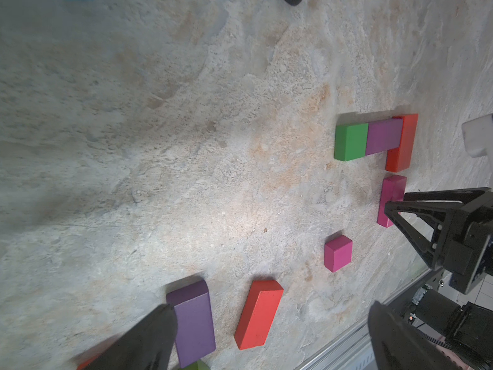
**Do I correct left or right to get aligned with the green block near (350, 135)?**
Going by the photo, right.

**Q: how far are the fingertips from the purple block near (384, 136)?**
roughly 0.195 meters

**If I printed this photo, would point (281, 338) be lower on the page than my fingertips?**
Yes.

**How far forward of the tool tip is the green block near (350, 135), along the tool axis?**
Something like 0.128 meters.

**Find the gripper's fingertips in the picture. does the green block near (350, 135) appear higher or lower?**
The green block near (350, 135) is higher in the picture.

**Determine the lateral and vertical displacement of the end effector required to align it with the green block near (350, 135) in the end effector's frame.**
Move the gripper 0.070 meters right and 0.046 meters up.

